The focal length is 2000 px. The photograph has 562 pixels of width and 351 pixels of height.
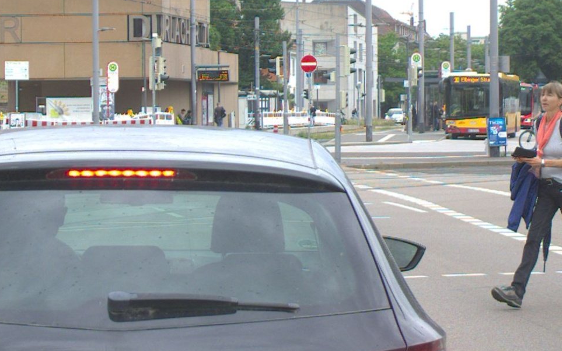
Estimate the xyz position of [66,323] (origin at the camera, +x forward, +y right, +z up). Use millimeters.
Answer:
(4347, -466, -321)

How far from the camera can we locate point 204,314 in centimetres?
438

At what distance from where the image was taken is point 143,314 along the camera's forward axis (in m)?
4.34

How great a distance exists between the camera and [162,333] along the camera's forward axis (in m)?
4.37

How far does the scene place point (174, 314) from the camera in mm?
4344

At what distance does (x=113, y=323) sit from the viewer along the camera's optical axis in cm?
434

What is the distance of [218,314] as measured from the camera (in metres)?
4.44

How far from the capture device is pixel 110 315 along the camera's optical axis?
176 inches

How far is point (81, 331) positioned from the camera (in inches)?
173

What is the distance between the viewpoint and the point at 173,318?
433 cm
